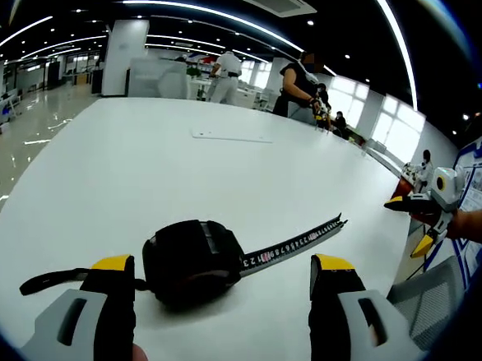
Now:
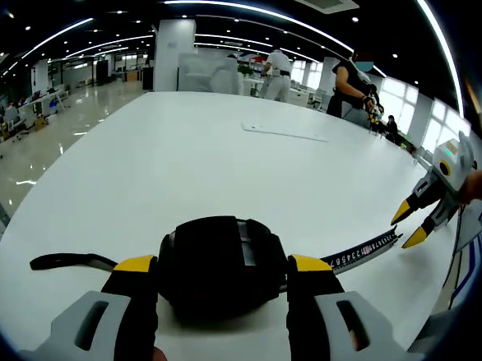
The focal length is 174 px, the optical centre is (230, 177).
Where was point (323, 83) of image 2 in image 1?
[271, 82]
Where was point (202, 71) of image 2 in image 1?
[151, 74]
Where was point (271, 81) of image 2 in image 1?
[218, 83]
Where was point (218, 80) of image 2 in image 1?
[166, 83]
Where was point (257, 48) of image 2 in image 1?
[206, 49]
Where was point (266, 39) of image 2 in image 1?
[217, 40]
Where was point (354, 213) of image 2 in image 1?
[300, 206]
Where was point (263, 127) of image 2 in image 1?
[212, 133]
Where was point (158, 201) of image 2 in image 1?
[127, 212]
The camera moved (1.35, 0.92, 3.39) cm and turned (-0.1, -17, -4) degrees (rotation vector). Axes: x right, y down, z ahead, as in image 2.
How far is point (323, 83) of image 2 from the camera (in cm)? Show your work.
Same point in image 1: (271, 82)
Lens distortion: too large to triangulate
Depth ≈ 488.8 cm
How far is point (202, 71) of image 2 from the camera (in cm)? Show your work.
Same point in image 1: (151, 74)
Lens distortion: too large to triangulate
Depth ≈ 100.3 cm
